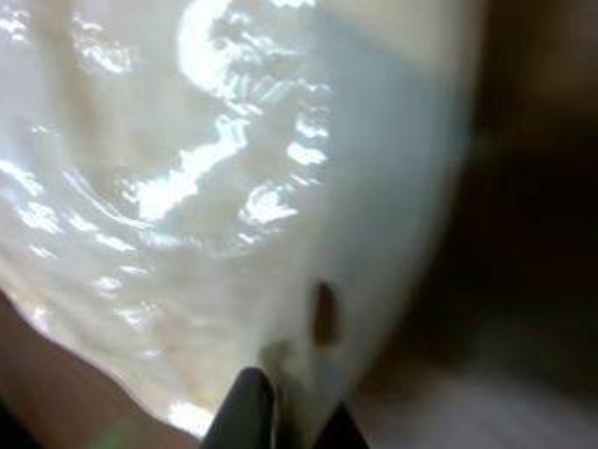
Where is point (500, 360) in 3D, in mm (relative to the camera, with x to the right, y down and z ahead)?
(31, 21, 86)

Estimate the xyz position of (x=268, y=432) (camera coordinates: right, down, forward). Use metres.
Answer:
(-0.004, 0.026, 0.071)

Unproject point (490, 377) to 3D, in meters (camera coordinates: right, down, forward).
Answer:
(0.030, 0.024, 0.088)

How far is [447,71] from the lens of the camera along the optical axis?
0.074 m

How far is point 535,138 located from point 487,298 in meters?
0.025

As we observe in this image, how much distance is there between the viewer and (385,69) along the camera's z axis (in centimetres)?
7.7

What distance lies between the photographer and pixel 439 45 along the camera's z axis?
0.073m

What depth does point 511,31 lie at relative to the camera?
68 mm

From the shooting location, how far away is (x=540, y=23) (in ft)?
0.213

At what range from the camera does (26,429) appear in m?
0.371

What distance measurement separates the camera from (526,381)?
0.085 meters

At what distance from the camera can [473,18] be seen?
6.9cm

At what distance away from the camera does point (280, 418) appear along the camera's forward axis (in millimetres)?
75
